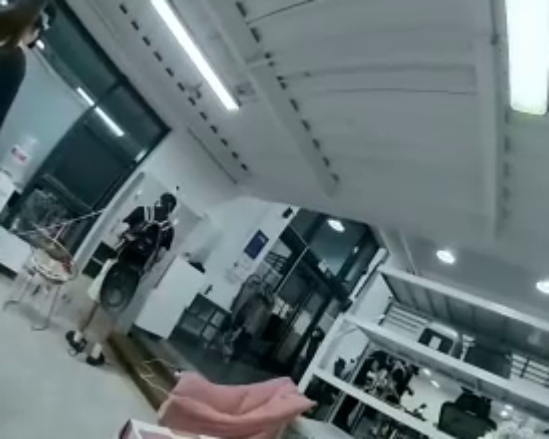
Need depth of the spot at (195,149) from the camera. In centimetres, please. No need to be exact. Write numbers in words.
four hundred eighty-four centimetres

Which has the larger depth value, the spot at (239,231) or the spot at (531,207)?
the spot at (239,231)

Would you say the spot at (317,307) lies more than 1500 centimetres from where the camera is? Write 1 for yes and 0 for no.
0

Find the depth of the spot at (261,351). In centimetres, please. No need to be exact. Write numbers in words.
five hundred ninety-five centimetres

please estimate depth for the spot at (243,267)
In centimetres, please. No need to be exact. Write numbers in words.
five hundred fifty-nine centimetres

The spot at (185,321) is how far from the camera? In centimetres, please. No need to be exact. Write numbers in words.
four hundred ninety-five centimetres

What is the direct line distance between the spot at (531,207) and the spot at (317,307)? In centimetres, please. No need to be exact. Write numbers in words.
five hundred forty-one centimetres

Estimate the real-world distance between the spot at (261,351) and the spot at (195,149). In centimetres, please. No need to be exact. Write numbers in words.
three hundred seventy-nine centimetres

